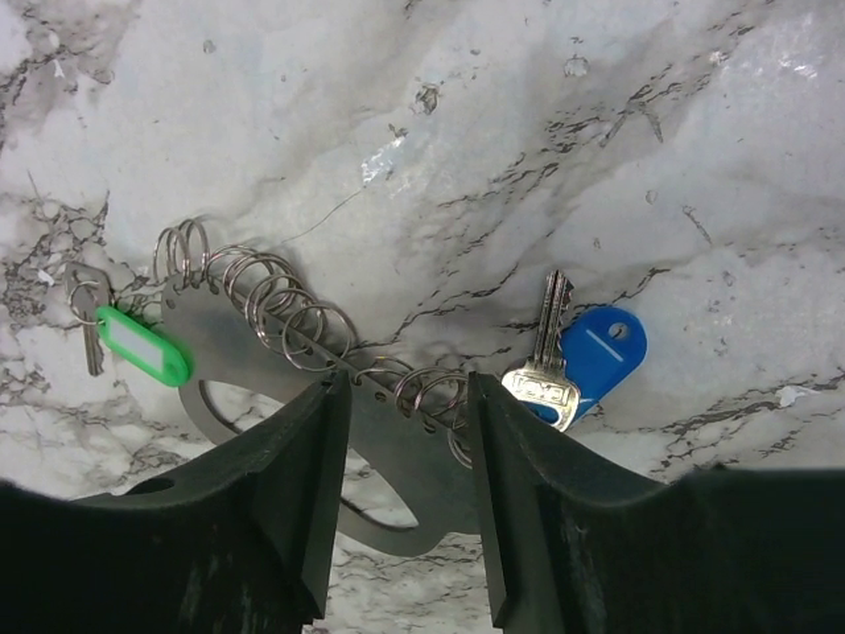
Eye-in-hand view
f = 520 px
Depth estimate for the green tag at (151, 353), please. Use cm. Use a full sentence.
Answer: The green tag at (151, 353) appears at a camera distance of 20.9 cm.
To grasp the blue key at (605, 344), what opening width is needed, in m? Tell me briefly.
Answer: The width of the blue key at (605, 344) is 0.027 m.
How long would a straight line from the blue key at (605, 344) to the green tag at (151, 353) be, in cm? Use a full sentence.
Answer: The Euclidean distance from the blue key at (605, 344) to the green tag at (151, 353) measures 17.4 cm.
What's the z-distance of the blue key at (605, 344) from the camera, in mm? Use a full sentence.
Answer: Relative to the camera, the blue key at (605, 344) sits at a depth of 155 mm.
